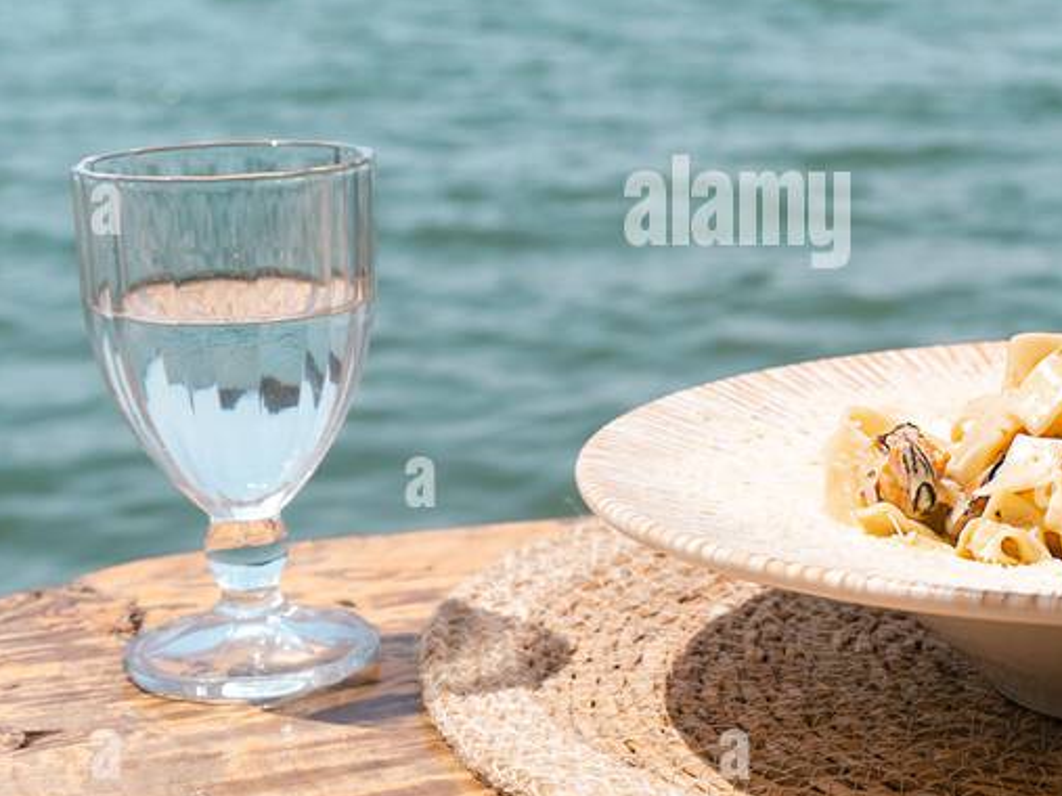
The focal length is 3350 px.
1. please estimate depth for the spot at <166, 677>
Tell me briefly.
Roughly 85.0 centimeters.
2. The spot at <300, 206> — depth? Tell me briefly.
Around 80.2 centimeters.
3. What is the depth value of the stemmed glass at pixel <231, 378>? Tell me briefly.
Roughly 80.4 centimeters.
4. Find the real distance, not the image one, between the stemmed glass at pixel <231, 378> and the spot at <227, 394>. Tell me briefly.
Close to 0.5 centimeters.
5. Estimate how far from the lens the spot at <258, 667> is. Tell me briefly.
Looks like 85.5 centimeters.
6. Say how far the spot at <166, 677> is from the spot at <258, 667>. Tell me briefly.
About 2.3 centimeters.
